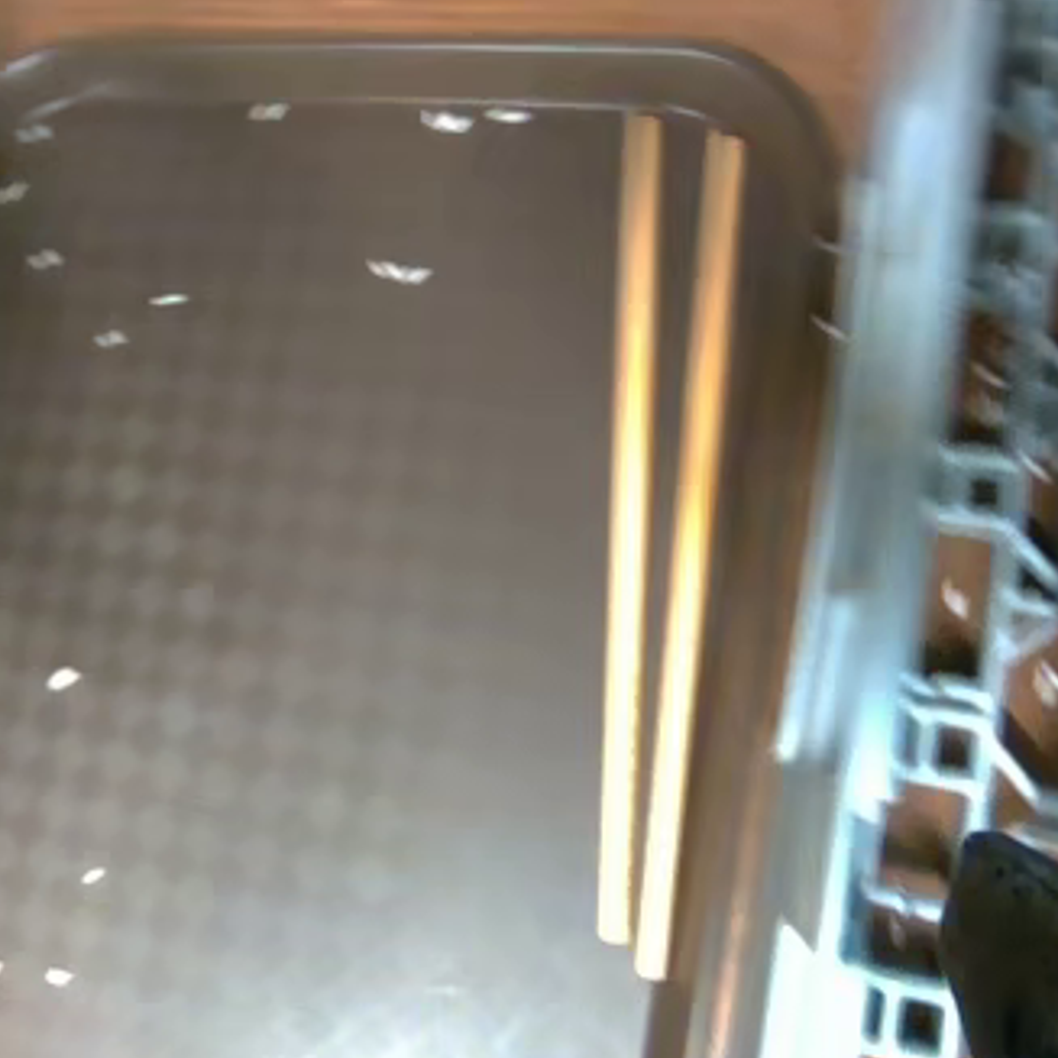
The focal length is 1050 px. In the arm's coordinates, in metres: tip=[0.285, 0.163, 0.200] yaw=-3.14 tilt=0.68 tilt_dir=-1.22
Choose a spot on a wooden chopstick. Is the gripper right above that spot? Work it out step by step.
Wooden chopstick: pixel (726, 150)
Going straight down, the gripper lands at: (610, 816)
Offset right in the picture ≈ 0.040 m
Offset up in the picture ≈ 0.192 m
Picture right, in the arm's axes = (cos(yaw), sin(yaw)) = (cos(-3.14), sin(-3.14)) = (-1.000, -0.002)
Picture up, in the arm's axes = (-sin(yaw), cos(yaw)) = (0.002, -1.000)
Move = offset right * picture right + offset up * picture up = 0.040 * (-1.000, -0.002) + 0.192 * (0.002, -1.000) = (-0.040, -0.192) m
New position = tip + move = (0.285, 0.163) + (-0.040, -0.192) = (0.245, -0.029) m
Length of the move = sqrt((-0.040)^2 + (-0.192)^2) = 0.196 m
Lined up (within 0.02 m)? 0.196 >= 0.02, so no
